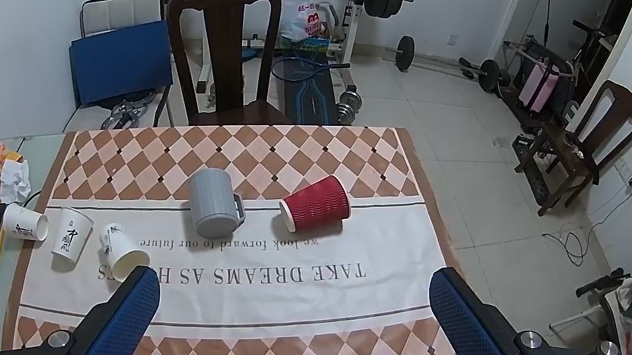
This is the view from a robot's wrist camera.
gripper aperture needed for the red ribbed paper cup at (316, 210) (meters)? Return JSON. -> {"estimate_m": 0.084}
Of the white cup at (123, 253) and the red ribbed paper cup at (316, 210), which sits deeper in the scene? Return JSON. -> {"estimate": "red ribbed paper cup"}
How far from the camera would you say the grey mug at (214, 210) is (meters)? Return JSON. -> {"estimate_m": 0.538}
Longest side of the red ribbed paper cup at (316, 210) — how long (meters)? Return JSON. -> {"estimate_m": 0.118}
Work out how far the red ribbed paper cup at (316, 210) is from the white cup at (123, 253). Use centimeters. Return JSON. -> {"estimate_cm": 34.4}
